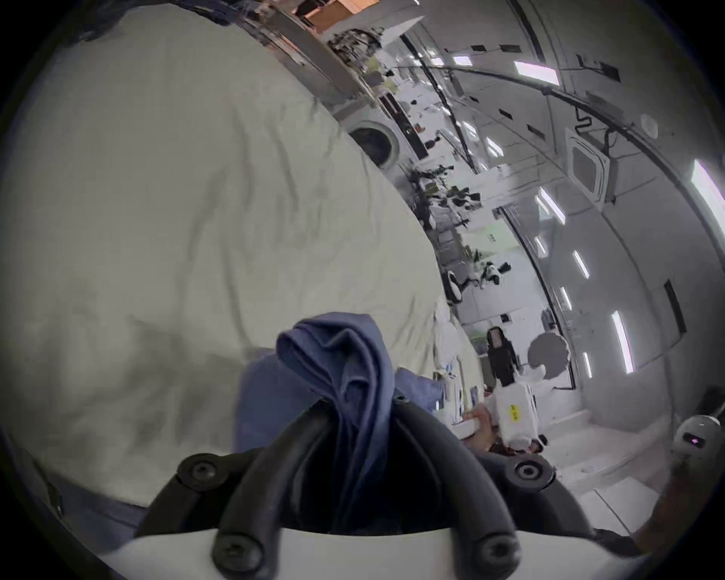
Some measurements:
Distance, point <430, 308> to point <511, 303>? (Unit: m)
4.50
How far into the scene is point <420, 298>, counting from the camera? (Unit: m)
0.77
Estimate the distance that separates point <510, 172> and point <420, 298>. (Unit: m)
7.24
Camera distance of point <510, 172>? (Unit: m)
5.07
Which is the more distant of point <430, 308> and point <355, 123>?
point <355, 123>
Looking at this photo, is point <511, 303> or point <479, 368> farther from where the picture was taken?
point <511, 303>
how far apart point <355, 123> and point <451, 287>
(Unit: m)
3.59
For this image, determine the depth of point <451, 287>. (Unit: m)
4.07
